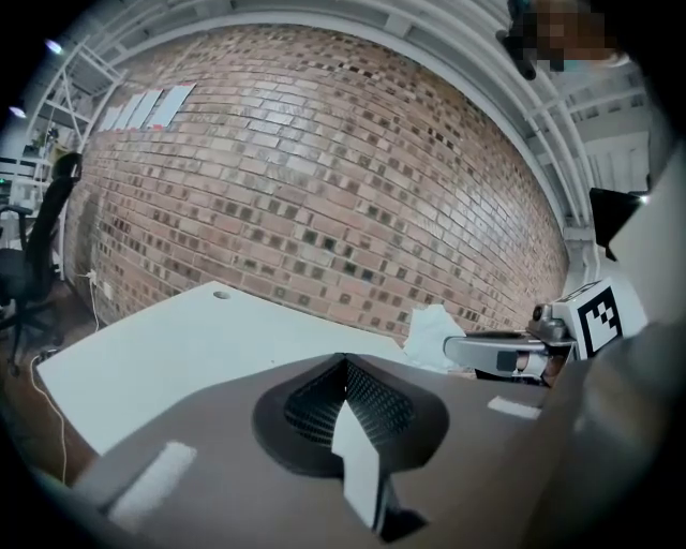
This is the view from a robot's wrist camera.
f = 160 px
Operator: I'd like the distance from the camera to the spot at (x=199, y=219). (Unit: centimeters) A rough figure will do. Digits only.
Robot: 50
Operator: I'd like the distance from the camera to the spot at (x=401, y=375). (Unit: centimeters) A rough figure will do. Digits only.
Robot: 7
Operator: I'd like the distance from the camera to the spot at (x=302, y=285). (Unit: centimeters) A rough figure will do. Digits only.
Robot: 61
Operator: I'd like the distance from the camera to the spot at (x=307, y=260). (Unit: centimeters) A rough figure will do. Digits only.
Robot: 60
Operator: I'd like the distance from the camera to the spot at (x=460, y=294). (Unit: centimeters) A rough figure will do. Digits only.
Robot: 74
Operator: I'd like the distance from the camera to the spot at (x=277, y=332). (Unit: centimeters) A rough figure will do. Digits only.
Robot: 42
